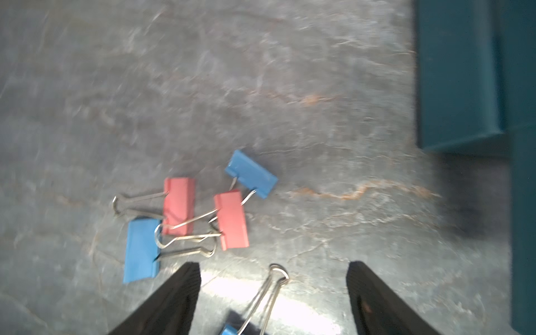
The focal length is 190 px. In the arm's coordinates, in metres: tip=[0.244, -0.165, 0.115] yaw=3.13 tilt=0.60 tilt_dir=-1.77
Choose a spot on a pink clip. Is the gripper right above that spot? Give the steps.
Pink clip: at (231, 217)
Going straight down, the gripper lands at: (257, 228)
Gap right in the picture ≈ -0.025 m
Gap up in the picture ≈ 0.014 m
Picture right, in the arm's axes = (cos(yaw), sin(yaw)) = (cos(3.13), sin(3.13)) = (-1.000, 0.012)
Picture up, in the arm's axes = (-sin(yaw), cos(yaw)) = (-0.012, -1.000)
Move = gap right * picture right + gap up * picture up = -0.025 * (-1.000, 0.012) + 0.014 * (-0.012, -1.000) = (0.025, -0.014) m
Target = tip + move = (0.244, -0.165) + (0.025, -0.014) = (0.269, -0.179) m
Distance to move = sqrt(0.025^2 + (-0.014)^2) = 0.029 m
Lined up (within 0.02 m)? 0.029 >= 0.02, so no
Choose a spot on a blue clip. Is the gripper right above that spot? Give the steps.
Blue clip: at (243, 169)
Going straight down, the gripper lands at: (257, 228)
Gap right in the picture ≈ -0.016 m
Gap up in the picture ≈ 0.058 m
Picture right, in the arm's axes = (cos(yaw), sin(yaw)) = (cos(3.13), sin(3.13)) = (-1.000, 0.012)
Picture up, in the arm's axes = (-sin(yaw), cos(yaw)) = (-0.012, -1.000)
Move = gap right * picture right + gap up * picture up = -0.016 * (-1.000, 0.012) + 0.058 * (-0.012, -1.000) = (0.015, -0.058) m
Target = tip + move = (0.244, -0.165) + (0.015, -0.058) = (0.259, -0.223) m
Distance to move = sqrt(0.015^2 + (-0.058)^2) = 0.060 m
Lined up (within 0.02 m)? 0.060 >= 0.02, so no
